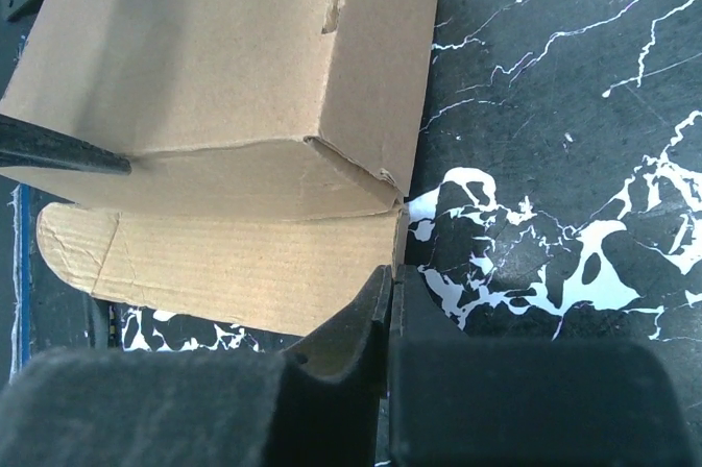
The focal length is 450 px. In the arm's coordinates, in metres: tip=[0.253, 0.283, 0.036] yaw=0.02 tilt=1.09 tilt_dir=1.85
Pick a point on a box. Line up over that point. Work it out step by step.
Box: at (237, 73)
Where the gripper would land: (419, 276)
Gap right in the picture ≈ -0.029 m
Gap up in the picture ≈ 0.058 m
Picture right, in the arm's axes = (cos(yaw), sin(yaw)) = (cos(0.02), sin(0.02)) = (1.000, 0.020)
Picture up, in the arm's axes = (-sin(yaw), cos(yaw)) = (-0.020, 1.000)
Move = gap right × picture right + gap up × picture up = -0.029 × (1.000, 0.020) + 0.058 × (-0.020, 1.000) = (-0.030, 0.057) m
New position = tip + move = (0.253, 0.283) + (-0.030, 0.057) = (0.223, 0.340) m
Length of the move = √((-0.030)² + 0.057²) = 0.064 m
Lined up before moving (within 0.02 m)? 0.064 ≥ 0.02, so no
